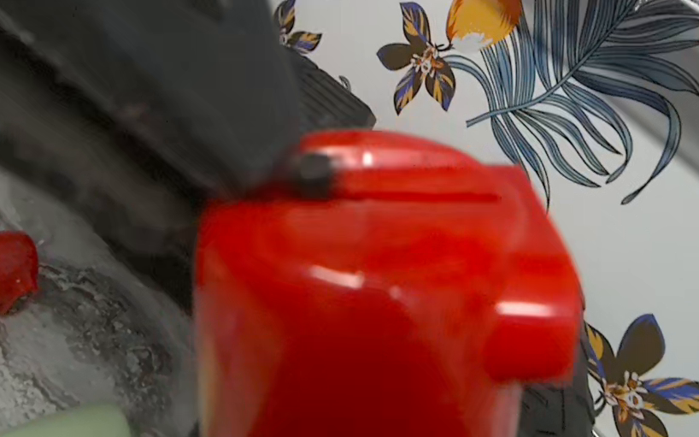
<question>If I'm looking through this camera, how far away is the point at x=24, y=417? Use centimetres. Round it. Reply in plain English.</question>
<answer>Seen from the camera, the point at x=24, y=417 lies at a depth of 29 centimetres.</answer>
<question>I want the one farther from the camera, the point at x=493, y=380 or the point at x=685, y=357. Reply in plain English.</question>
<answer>Between the point at x=493, y=380 and the point at x=685, y=357, the greater distance from the camera belongs to the point at x=685, y=357.</answer>
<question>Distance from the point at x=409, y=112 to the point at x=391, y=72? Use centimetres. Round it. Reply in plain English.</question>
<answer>distance from the point at x=391, y=72 to the point at x=409, y=112 is roughly 5 centimetres</answer>
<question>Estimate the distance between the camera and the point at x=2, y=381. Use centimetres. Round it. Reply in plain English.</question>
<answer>From where the picture was taken, the point at x=2, y=381 is about 29 centimetres away.</answer>
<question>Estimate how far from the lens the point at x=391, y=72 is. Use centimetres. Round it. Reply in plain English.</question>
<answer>The range from the camera to the point at x=391, y=72 is 68 centimetres.</answer>
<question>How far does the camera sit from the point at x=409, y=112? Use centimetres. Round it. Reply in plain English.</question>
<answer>The image puts the point at x=409, y=112 at a depth of 68 centimetres.</answer>
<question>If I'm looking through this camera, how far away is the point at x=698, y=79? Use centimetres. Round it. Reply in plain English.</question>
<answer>In this image, the depth of the point at x=698, y=79 is roughly 48 centimetres.</answer>
